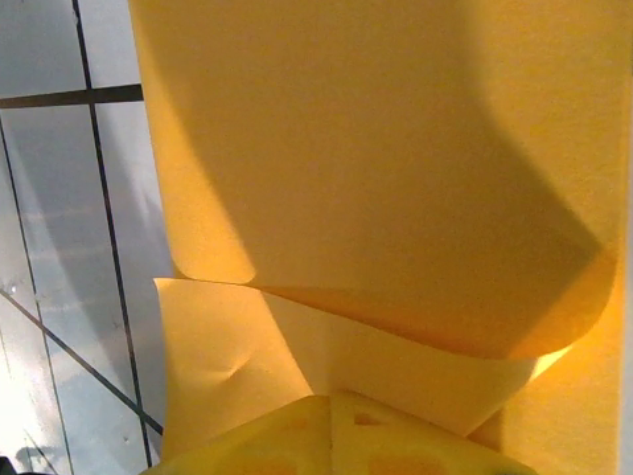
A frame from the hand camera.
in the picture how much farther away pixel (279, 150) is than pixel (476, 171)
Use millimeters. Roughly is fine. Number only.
26
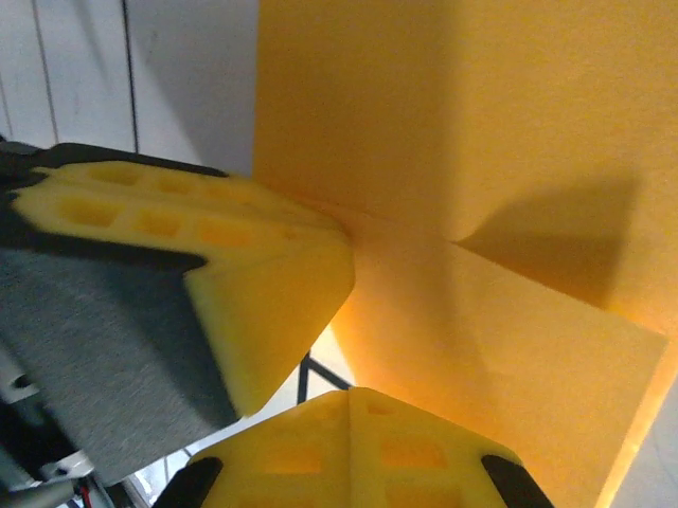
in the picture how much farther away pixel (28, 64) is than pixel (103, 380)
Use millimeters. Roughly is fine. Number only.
160
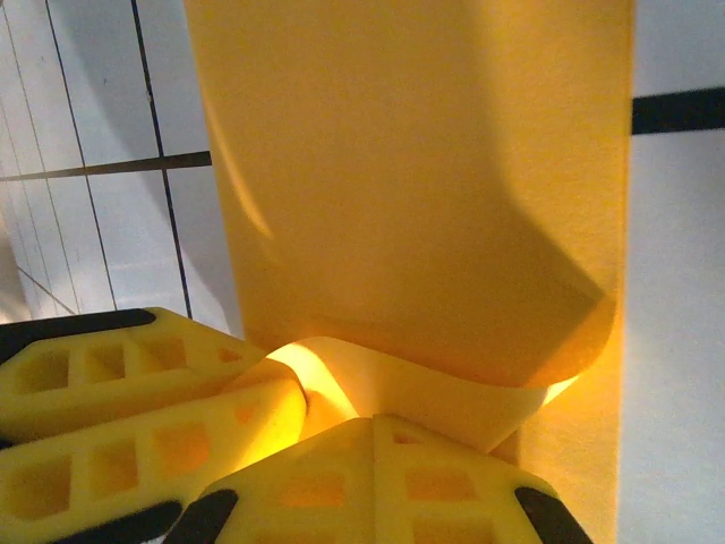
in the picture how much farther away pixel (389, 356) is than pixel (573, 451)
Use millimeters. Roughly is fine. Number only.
22
